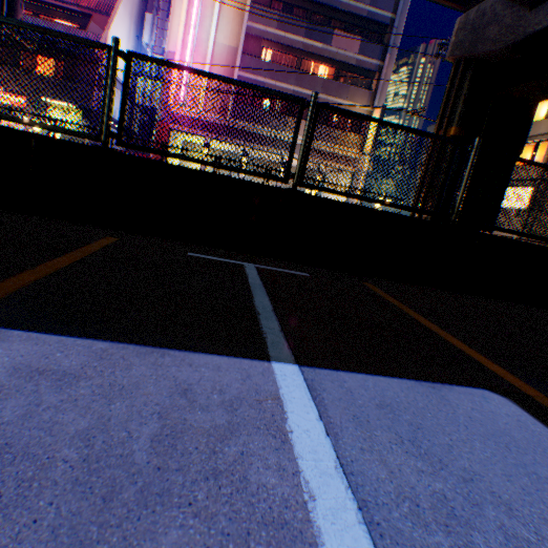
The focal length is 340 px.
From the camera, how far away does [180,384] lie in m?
1.32

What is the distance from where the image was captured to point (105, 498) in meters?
0.82

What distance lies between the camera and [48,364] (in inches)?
49.6

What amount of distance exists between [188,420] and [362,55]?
28.5 meters

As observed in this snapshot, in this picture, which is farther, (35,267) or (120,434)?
(35,267)

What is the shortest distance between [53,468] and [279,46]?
1128 inches

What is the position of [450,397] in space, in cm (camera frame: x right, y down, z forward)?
(88, 61, 172)

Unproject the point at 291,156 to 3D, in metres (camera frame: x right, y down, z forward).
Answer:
(0.24, -1.66, 4.70)

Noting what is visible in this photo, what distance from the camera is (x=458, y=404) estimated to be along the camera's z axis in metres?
1.66

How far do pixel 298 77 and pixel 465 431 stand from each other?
2633cm

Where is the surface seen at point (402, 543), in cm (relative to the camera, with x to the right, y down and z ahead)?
(32, 68, 88)

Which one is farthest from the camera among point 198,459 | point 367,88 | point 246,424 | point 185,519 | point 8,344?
point 367,88

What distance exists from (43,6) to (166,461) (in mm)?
32106

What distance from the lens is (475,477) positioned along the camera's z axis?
118 centimetres

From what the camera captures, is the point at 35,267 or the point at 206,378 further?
the point at 35,267

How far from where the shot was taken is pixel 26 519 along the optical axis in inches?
28.9

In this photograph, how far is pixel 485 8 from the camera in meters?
11.5

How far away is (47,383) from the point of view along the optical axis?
1.16 meters

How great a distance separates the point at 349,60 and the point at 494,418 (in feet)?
90.1

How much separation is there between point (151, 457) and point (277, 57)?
28623 mm

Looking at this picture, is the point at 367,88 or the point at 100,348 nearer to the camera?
the point at 100,348

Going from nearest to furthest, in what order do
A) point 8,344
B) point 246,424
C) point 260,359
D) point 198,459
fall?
1. point 198,459
2. point 246,424
3. point 8,344
4. point 260,359

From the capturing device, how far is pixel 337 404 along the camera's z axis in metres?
1.43
